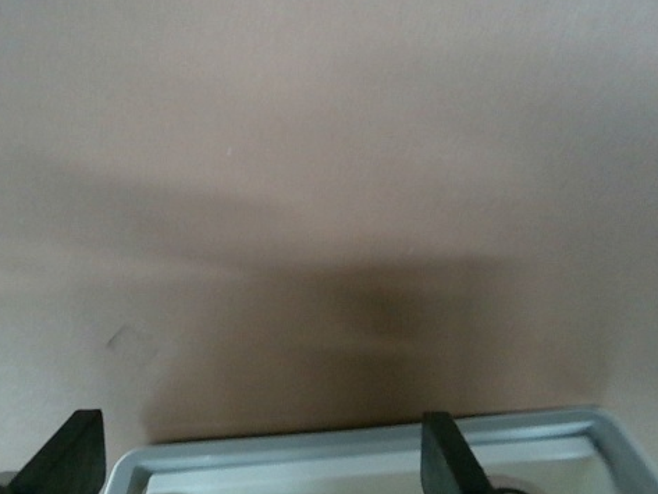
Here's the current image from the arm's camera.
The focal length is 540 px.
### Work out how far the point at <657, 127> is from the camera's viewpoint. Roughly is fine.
approximately 0.24 m

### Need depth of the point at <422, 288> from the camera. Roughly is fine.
approximately 0.27 m

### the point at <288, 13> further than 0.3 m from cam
no

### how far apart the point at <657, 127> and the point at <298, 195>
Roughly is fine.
approximately 0.16 m

